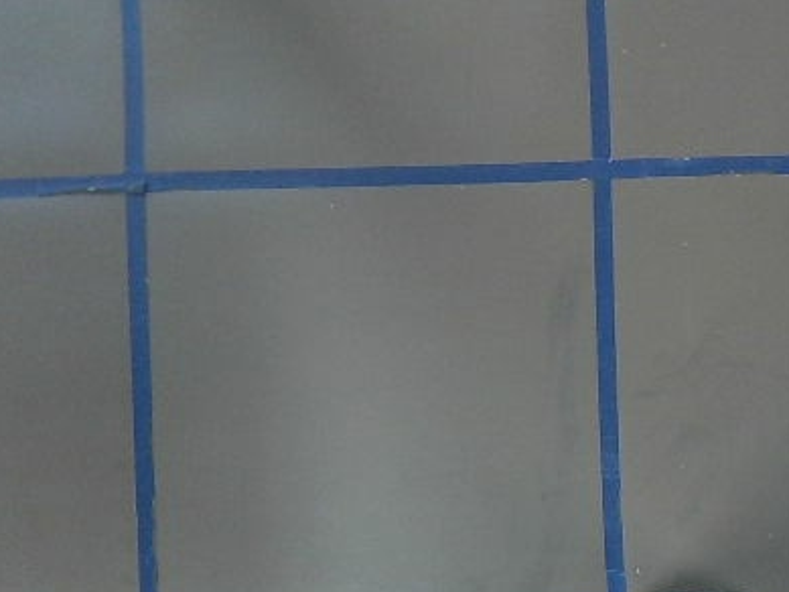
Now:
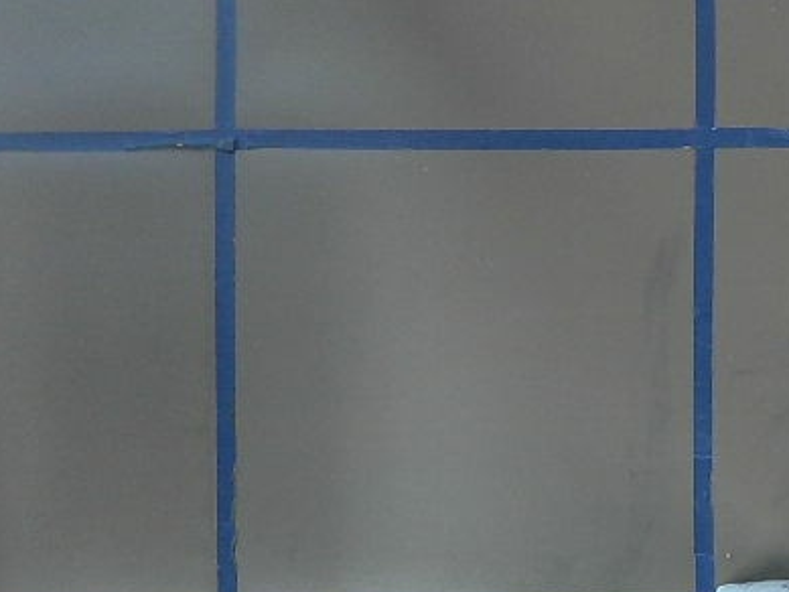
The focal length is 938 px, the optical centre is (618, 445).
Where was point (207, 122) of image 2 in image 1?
[118, 166]
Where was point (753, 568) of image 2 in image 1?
[662, 583]
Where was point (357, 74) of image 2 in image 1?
[264, 115]
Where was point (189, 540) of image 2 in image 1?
[111, 573]
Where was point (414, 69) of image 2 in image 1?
[319, 110]
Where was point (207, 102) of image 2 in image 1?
[118, 146]
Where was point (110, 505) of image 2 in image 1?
[33, 541]
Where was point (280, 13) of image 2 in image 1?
[187, 58]
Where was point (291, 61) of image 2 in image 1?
[198, 105]
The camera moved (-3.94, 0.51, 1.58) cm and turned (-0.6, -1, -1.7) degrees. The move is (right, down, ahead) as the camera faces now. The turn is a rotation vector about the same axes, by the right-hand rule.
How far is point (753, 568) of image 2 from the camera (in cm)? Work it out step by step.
In image 1: (662, 583)
Lens distortion: small
Corrected for the turn = (662, 583) rotated by (0.6, 1, 1.7) degrees = (674, 575)
Disparity in x = 674 - 753 = -79 px
Pixels from centre = 674 - 618 = 56 px
Depth = (focal length · move right - pixels from centre · move ahead) / disparity = (938 · (-3.94) - 56 · 1.58) / (-79) = (-3695.72 - 88.48) / (-79) = -3784.2 / (-79) = 47.9 cm
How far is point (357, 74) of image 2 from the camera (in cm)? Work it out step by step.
In image 1: (264, 115)
Lens distortion: small
Corrected for the turn = (264, 115) rotated by (0.6, 1, 1.7) degrees = (291, 96)
Disparity in x = 291 - 357 = -66 px
Pixels from centre = 291 - 618 = -327 px
Depth = (focal length · move right - pixels from centre · move ahead) / disparity = (938 · (-3.94) - (-327) · 1.58) / (-66) = (-3695.72 - (-516.66)) / (-66) = -3179.06 / (-66) = 48.2 cm
